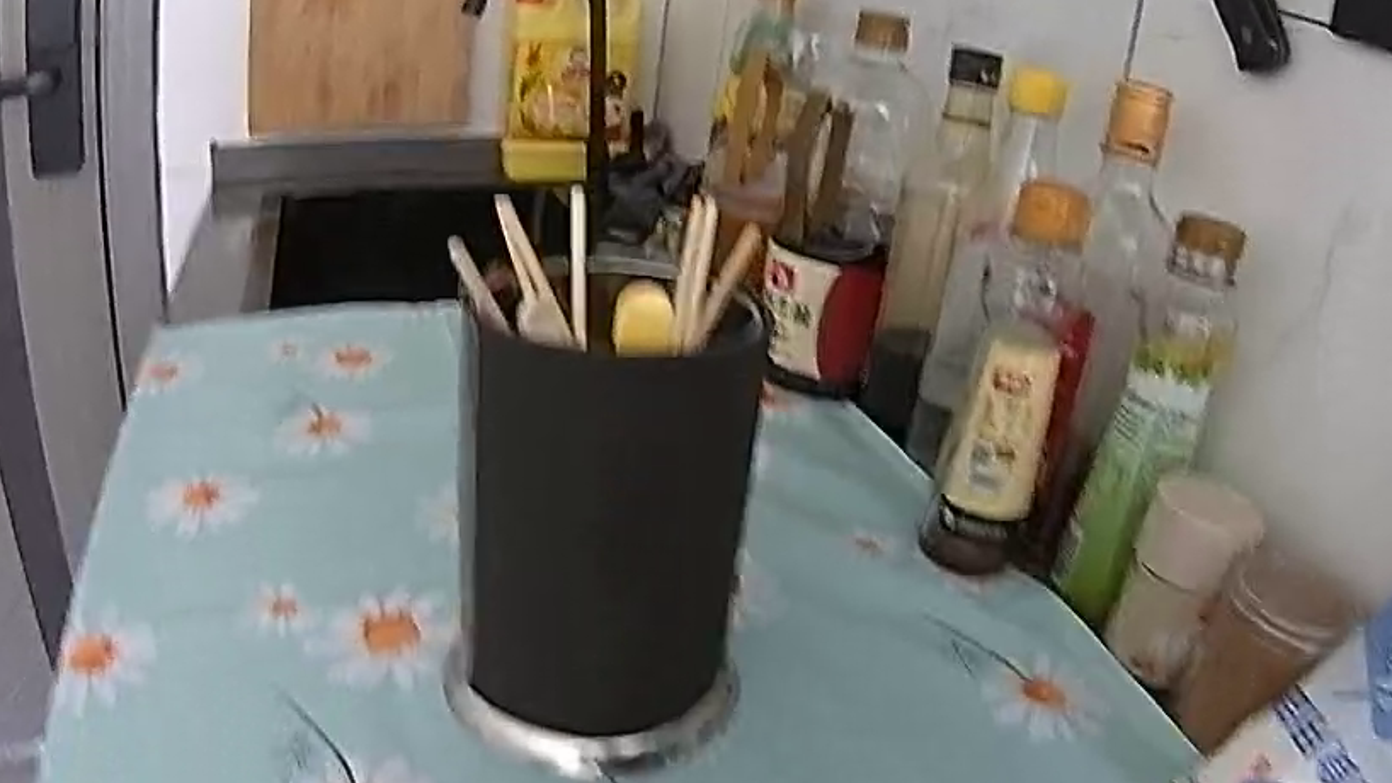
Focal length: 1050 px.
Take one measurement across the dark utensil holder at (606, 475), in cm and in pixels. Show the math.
True span ≈ 17.7 cm
Opposite edges: (608, 739), (616, 271)
Apparent span = √((616 − 608)² + (739 − 271)²) = 468 px
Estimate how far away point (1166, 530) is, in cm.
43.6
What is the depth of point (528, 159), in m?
1.133
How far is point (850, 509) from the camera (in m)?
0.580
